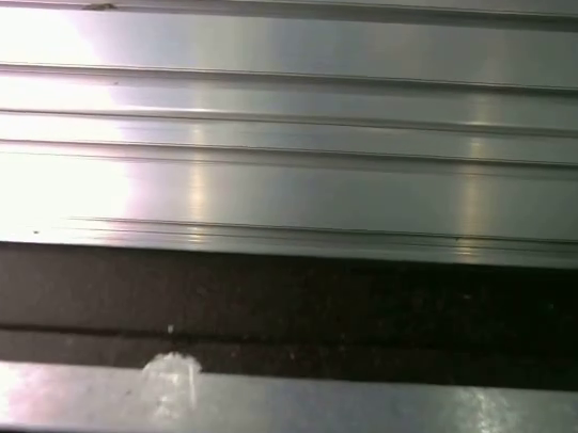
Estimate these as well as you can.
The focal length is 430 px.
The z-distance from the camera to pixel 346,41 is 22.2 centimetres.
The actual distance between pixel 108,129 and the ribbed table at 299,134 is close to 10.1 centimetres.
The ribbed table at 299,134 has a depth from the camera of 22.4 centimetres.
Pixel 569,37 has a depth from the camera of 21.8 centimetres.
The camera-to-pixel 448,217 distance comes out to 22.1 centimetres.
